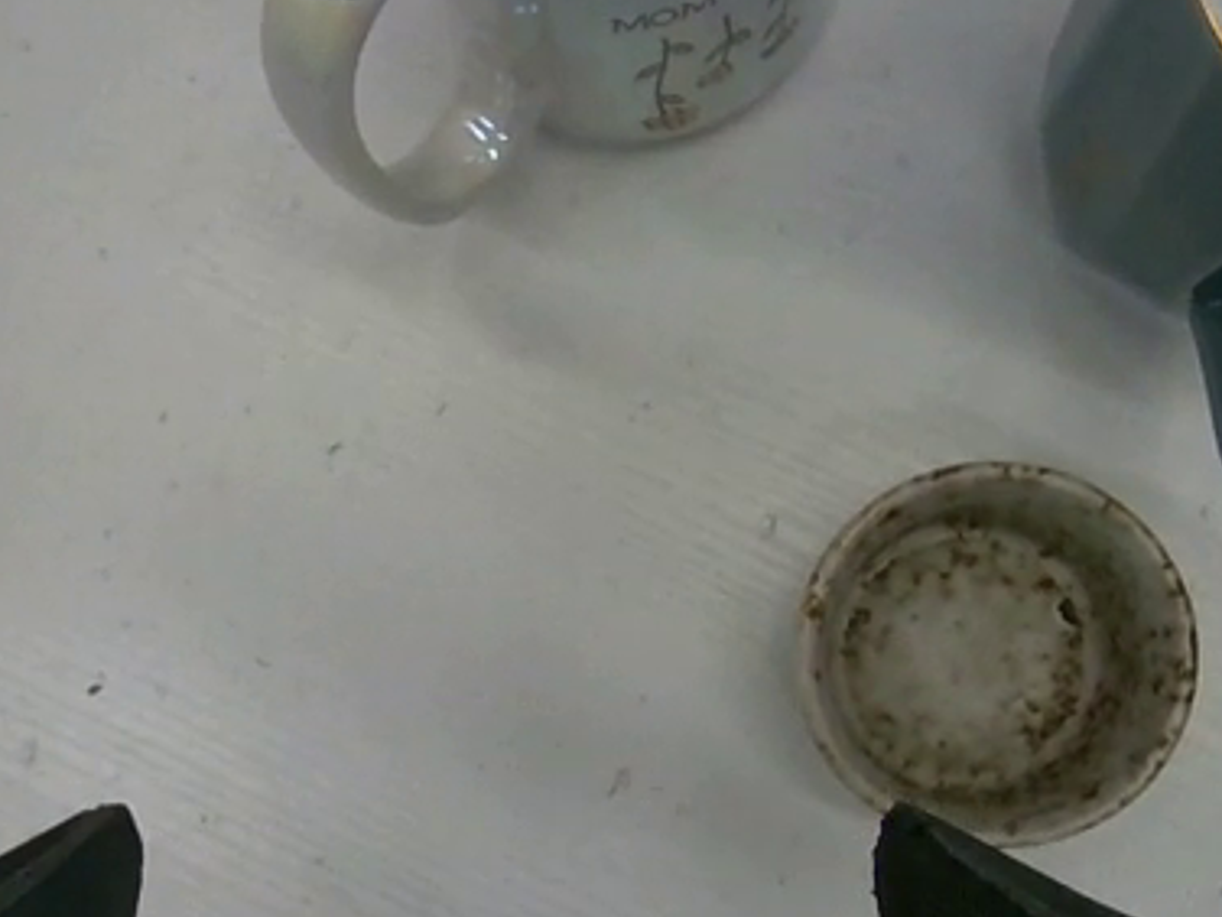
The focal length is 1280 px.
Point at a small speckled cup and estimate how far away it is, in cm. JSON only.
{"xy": [999, 638], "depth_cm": 26.7}
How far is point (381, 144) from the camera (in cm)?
29.9
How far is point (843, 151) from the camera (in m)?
0.28
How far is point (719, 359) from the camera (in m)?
0.28
